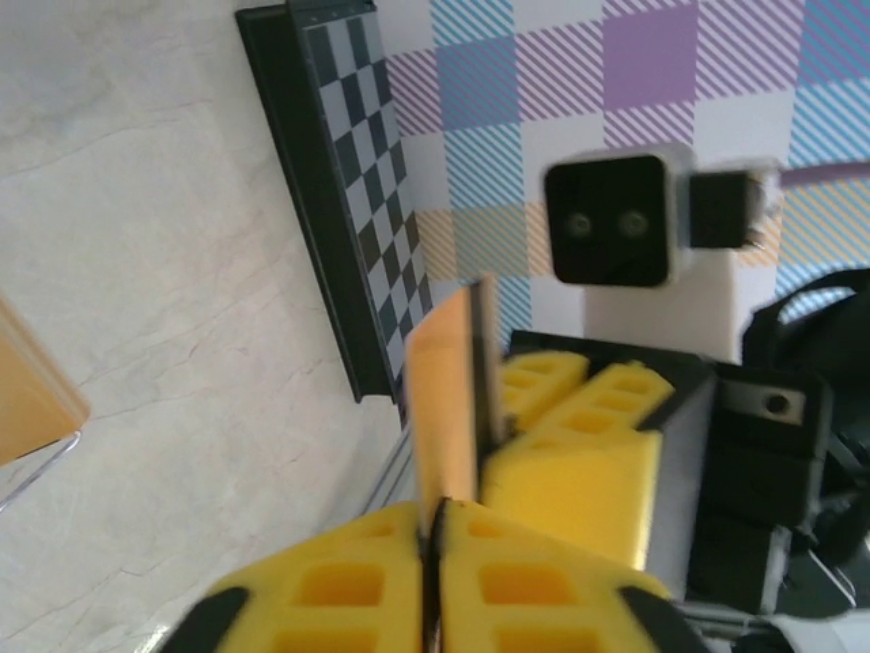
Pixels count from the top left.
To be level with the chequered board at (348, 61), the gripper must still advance 0.434 meters.
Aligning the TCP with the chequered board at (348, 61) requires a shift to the left.
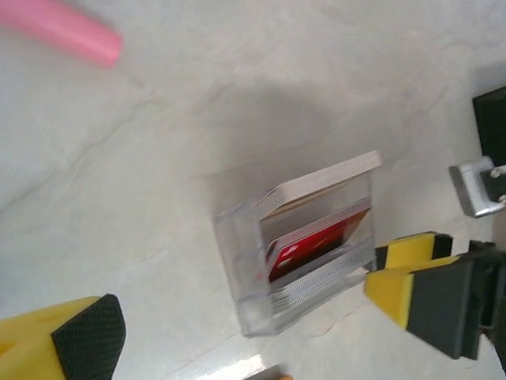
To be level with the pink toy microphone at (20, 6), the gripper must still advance 0.149 meters.
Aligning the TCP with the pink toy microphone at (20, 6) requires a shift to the left.
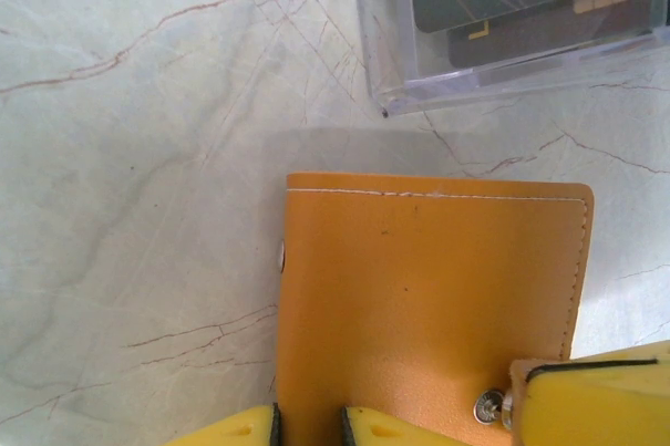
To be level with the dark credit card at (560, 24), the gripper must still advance 0.034 meters.
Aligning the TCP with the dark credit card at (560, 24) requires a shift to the right.
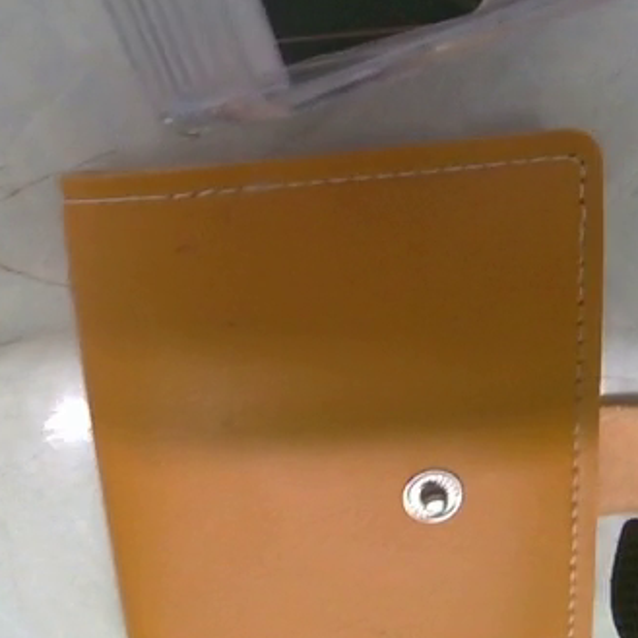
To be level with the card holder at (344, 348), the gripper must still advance 0.025 meters.
